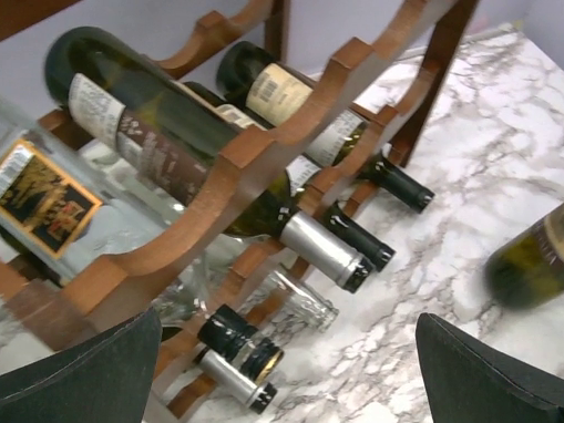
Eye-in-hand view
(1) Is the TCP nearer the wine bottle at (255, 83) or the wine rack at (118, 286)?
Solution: the wine rack
